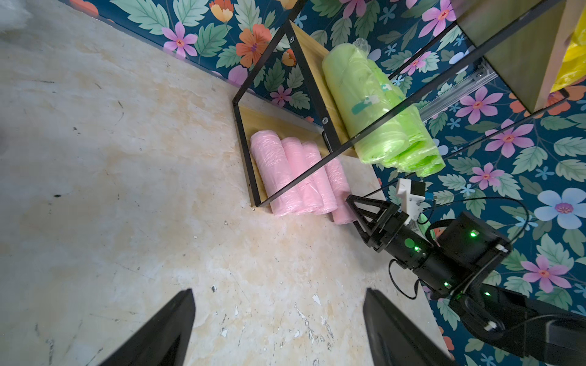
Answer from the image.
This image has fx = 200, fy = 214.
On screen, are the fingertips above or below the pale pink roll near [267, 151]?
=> Below
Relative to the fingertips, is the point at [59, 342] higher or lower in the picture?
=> Lower
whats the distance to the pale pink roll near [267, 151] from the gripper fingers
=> About 26.3 centimeters
